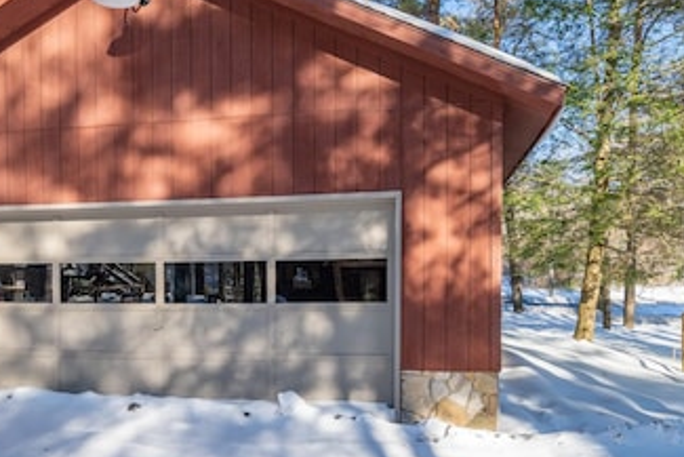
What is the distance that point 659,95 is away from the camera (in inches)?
460

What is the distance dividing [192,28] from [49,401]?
13.8ft

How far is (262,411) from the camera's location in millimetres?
5595

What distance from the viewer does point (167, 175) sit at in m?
5.80

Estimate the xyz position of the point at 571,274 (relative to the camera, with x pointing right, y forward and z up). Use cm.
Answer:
(461, 1311, -96)

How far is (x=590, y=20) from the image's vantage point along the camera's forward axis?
1203cm

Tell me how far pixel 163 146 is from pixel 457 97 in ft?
9.79

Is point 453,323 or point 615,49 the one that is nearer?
point 453,323

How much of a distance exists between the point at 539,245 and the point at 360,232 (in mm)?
7636

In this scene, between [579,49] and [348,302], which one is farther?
[579,49]

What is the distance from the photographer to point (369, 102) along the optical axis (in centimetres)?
580

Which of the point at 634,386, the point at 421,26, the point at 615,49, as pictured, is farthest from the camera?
the point at 615,49

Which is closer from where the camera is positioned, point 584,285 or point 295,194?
point 295,194

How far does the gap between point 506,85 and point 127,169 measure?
377 cm

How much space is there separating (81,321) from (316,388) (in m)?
2.68

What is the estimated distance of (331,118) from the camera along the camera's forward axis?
228 inches

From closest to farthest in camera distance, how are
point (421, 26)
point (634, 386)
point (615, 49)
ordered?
1. point (421, 26)
2. point (634, 386)
3. point (615, 49)

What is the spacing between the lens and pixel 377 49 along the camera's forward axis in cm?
578

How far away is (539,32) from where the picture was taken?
12.7 meters

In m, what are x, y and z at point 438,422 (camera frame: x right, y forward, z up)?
(0.84, 5.60, -1.79)

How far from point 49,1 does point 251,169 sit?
2.94 m

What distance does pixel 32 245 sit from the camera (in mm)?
6053

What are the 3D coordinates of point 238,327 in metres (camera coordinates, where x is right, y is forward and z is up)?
(-1.11, 5.92, -1.04)
